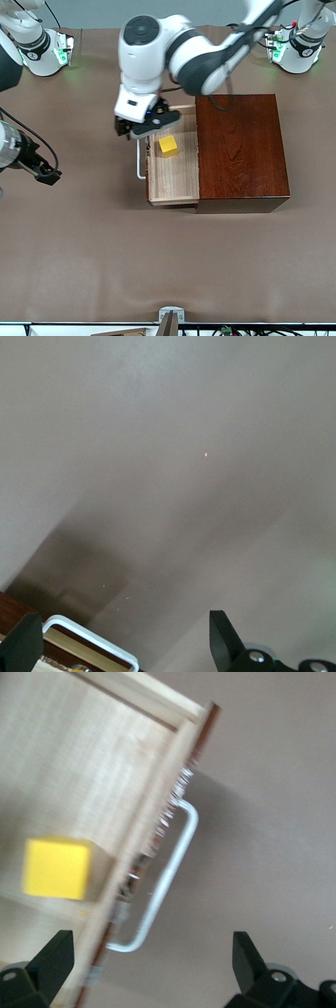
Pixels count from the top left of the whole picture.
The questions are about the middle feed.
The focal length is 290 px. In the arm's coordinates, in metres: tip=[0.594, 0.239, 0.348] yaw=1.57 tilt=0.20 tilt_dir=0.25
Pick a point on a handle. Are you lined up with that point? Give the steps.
Handle: at (93, 639)
Going straight down, the gripper lands at: (126, 485)
Gap right in the picture ≈ -0.057 m
Gap up in the picture ≈ -0.202 m
Picture right, in the arm's axes = (cos(yaw), sin(yaw)) = (cos(1.57), sin(1.57)) = (0.001, 1.000)
Picture up, in the arm's axes = (-sin(yaw), cos(yaw)) = (-1.000, 0.001)
Move = gap right × picture right + gap up × picture up = -0.057 × (0.001, 1.000) + (-0.202) × (-1.000, 0.001) = (0.202, -0.057) m
Goal = tip + move = (0.594, 0.239) + (0.202, -0.057) = (0.796, 0.182) m
Length of the move = √(0.202² + (-0.057)²) = 0.210 m
Lined up (within 0.02 m)? 0.210 ≥ 0.02, so no
